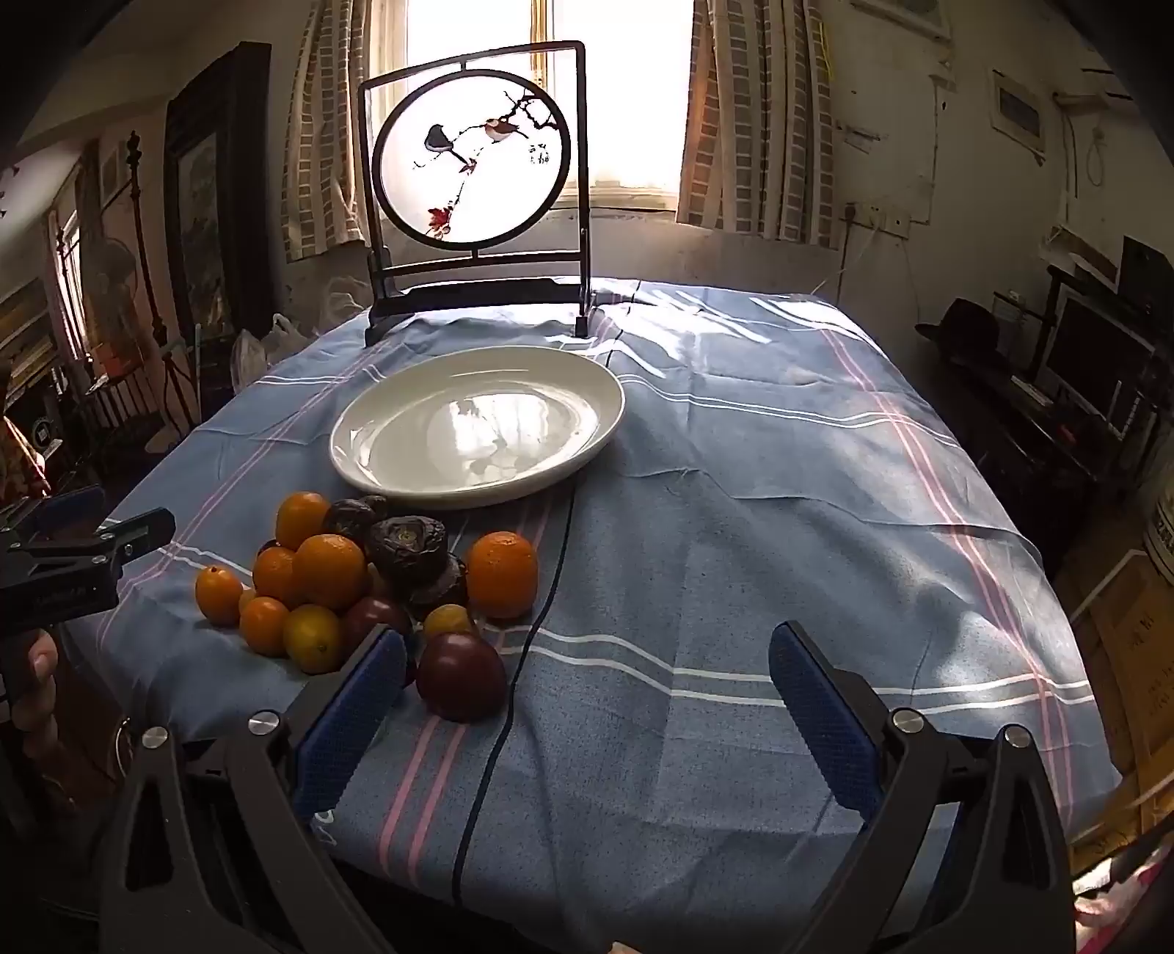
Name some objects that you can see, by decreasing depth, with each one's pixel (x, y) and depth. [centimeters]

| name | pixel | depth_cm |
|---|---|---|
| white plastic bag | [343, 297] | 115.5 |
| white plastic bag | [252, 358] | 108.0 |
| round framed bird decoration | [469, 159] | 50.7 |
| white oval plate | [486, 426] | 39.2 |
| orange fruit | [301, 516] | 23.8 |
| orange fruit | [502, 566] | 22.1 |
| orange fruit | [273, 572] | 21.8 |
| yellow fruit | [447, 618] | 21.4 |
| orange fruit | [218, 591] | 21.0 |
| orange fruit | [330, 571] | 20.4 |
| orange fruit | [263, 620] | 19.6 |
| orange fruit | [312, 635] | 19.0 |

